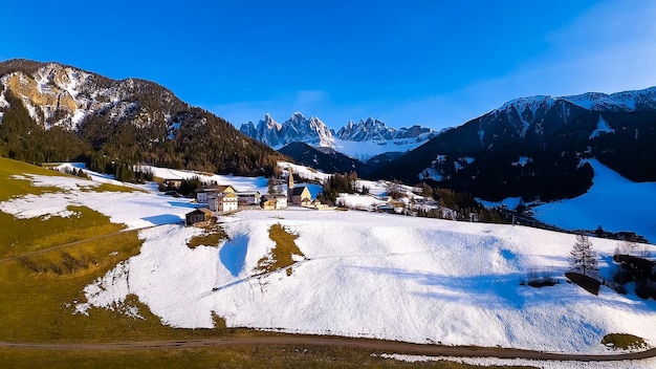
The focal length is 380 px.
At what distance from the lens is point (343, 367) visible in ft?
163

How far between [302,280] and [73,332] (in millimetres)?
37209

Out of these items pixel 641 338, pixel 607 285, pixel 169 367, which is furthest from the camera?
pixel 607 285

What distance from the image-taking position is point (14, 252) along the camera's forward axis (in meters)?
74.2

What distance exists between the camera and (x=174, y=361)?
4953 cm

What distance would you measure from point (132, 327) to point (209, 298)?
42.5ft

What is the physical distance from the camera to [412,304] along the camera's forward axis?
223ft

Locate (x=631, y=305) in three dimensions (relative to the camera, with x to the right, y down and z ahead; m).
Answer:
(54.10, 21.58, 68.06)

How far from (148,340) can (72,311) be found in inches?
625

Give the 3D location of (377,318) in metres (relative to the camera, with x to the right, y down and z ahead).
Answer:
(8.43, 22.62, 64.62)

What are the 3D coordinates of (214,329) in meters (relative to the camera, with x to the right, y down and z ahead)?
(-17.78, 22.70, 59.69)

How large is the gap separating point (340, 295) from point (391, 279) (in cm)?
1148

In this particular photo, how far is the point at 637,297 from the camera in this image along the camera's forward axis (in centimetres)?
7112

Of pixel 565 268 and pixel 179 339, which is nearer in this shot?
pixel 179 339

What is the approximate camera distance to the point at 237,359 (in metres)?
50.7

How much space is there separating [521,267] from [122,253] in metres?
83.4

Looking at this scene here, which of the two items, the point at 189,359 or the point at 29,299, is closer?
the point at 189,359

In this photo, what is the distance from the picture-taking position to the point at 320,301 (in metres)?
68.6

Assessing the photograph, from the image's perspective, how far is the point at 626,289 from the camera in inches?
2869

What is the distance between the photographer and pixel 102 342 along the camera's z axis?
5372 centimetres

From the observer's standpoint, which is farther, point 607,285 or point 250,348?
point 607,285

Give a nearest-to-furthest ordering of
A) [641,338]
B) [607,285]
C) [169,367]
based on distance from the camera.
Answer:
[169,367]
[641,338]
[607,285]

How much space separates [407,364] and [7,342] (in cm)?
5429
